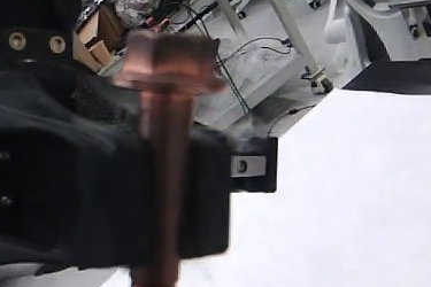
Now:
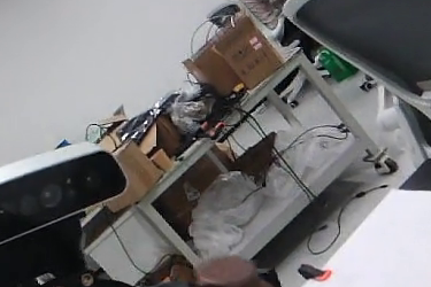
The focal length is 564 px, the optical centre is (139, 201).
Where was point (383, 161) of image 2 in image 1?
[319, 80]
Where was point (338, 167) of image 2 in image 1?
[276, 81]
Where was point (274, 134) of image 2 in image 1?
[218, 41]
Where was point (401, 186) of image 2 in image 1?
[344, 87]
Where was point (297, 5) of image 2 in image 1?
out of view
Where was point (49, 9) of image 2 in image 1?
out of view
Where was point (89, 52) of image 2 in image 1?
out of view
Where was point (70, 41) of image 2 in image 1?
out of view
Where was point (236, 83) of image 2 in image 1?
out of view
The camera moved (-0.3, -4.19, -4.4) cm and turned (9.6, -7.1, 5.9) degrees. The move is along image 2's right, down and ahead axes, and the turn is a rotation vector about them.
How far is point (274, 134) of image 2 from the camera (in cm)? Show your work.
Same point in image 1: (218, 41)
Lens distortion: small
With the camera's turn undone = (218, 41) rotated by (-9.6, 7.1, -5.9) degrees = (275, 126)
Parallax in y = 126 - 134 = -8 px, too small to triangulate
Depth: about 336.7 cm
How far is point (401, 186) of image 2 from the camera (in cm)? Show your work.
Same point in image 1: (344, 87)
Lens distortion: small
With the camera's turn undone = (344, 87) rotated by (-9.6, 7.1, -5.9) degrees = (413, 155)
Parallax in y = 155 - 186 = -31 px
Pixels from centre = 155 - 201 = -46 px
Depth = (focal length * move down - pixels from centre * move ahead) / parallax = (564 * (-4.19) - (-46) * (-4.4)) / (-31) = (-2363.16 - 202.4) / (-31) = -2565.56 / (-31) = 82.8 cm
